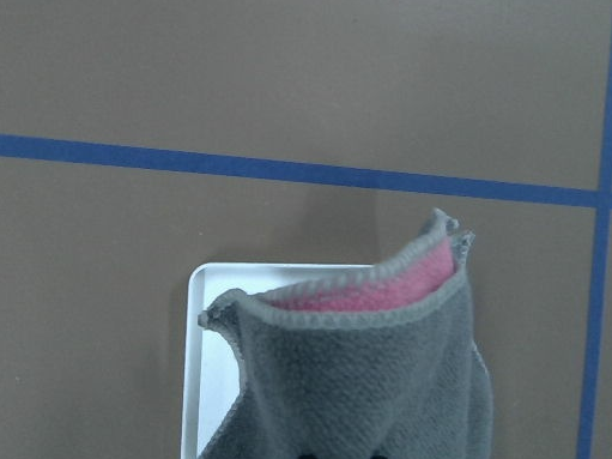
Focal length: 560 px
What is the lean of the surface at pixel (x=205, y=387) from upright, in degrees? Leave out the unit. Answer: 88
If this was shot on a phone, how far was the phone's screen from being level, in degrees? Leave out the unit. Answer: 15
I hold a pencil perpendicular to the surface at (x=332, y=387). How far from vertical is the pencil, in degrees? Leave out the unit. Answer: 22
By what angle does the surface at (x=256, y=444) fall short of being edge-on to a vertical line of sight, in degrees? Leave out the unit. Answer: 24
